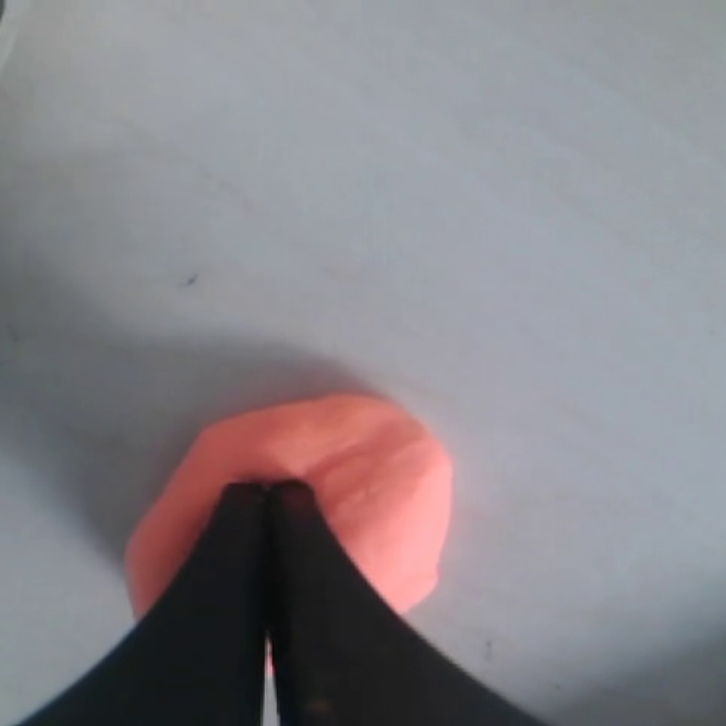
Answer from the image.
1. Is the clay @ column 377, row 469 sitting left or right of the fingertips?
right
